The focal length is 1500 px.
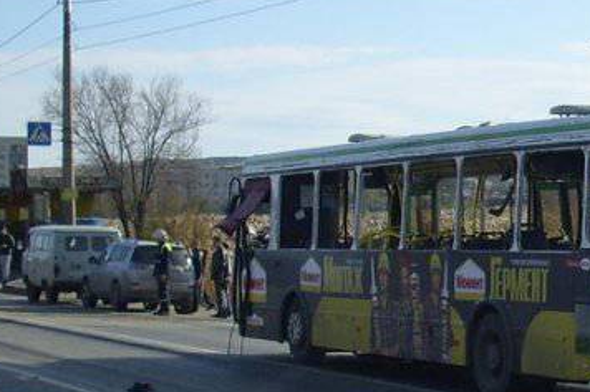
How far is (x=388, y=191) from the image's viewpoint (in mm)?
18465

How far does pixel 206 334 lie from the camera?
2779cm

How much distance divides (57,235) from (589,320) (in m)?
28.6

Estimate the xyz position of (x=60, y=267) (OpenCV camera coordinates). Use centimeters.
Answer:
(-641, 195, 4146)

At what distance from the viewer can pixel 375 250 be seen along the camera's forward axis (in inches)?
733

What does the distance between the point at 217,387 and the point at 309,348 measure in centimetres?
329

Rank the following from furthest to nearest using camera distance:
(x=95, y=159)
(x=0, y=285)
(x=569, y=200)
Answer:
1. (x=95, y=159)
2. (x=0, y=285)
3. (x=569, y=200)

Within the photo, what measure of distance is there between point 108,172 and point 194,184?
20.4 feet

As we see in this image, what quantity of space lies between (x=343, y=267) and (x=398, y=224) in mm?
1492

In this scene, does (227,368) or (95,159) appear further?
(95,159)

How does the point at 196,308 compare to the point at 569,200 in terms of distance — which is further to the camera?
the point at 196,308

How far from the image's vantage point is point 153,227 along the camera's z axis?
55225 millimetres

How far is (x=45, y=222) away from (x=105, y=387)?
38.0 m

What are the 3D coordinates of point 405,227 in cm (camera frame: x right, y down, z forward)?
(133, 38, 1802)

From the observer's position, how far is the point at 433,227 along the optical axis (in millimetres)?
17426

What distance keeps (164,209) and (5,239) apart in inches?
491

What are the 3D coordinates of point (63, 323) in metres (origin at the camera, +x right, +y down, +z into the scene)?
(-4.74, 2.62, 31.10)

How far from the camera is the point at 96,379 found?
59.9 ft

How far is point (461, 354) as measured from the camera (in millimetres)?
16655

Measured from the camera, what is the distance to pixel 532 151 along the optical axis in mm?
15577

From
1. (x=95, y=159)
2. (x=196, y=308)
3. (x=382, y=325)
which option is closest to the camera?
(x=382, y=325)

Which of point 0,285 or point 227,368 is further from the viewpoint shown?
point 0,285

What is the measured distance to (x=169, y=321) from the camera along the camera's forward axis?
3270 centimetres
